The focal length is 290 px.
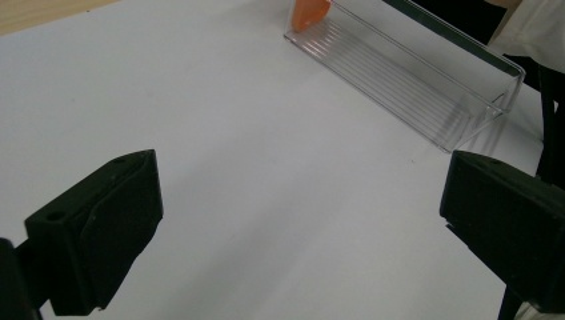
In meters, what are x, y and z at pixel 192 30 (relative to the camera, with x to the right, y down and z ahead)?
(-0.106, -0.154, 0.343)

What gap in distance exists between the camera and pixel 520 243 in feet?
0.22

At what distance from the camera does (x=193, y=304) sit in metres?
0.19

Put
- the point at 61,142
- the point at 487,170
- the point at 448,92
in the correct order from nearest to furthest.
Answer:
the point at 487,170
the point at 61,142
the point at 448,92

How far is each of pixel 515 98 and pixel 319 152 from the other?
0.658 feet

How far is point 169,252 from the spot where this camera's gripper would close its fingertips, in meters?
0.14

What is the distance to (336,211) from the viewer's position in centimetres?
25.2

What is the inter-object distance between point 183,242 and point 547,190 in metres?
0.20

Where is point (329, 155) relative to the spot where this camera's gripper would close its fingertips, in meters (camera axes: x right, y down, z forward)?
(0.037, -0.011, 0.172)

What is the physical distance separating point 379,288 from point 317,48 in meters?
0.29

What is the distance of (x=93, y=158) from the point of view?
229 mm

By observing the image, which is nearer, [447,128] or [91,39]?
[91,39]

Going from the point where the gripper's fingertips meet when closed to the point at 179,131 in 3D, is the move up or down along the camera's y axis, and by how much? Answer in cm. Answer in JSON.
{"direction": "up", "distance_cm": 3.2}

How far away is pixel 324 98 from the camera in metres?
0.33

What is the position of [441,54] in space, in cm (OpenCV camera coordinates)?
(24.4, -16.0, 43.6)

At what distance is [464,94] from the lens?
390mm

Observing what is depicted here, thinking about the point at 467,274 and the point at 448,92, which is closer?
the point at 467,274

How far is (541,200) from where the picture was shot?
0.06 meters

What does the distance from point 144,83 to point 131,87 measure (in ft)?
0.04

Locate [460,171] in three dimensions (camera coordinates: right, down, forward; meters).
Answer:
(0.052, 0.003, 0.084)

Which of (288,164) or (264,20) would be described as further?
(264,20)

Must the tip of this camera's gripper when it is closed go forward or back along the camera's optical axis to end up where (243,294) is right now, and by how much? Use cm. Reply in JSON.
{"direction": "forward", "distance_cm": 8.7}

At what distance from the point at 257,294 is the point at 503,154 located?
33.3 cm

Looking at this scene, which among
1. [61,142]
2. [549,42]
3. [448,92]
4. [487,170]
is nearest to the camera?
[487,170]

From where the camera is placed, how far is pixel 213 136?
26.7cm

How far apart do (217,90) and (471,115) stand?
317mm

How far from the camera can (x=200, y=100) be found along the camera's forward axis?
286 mm
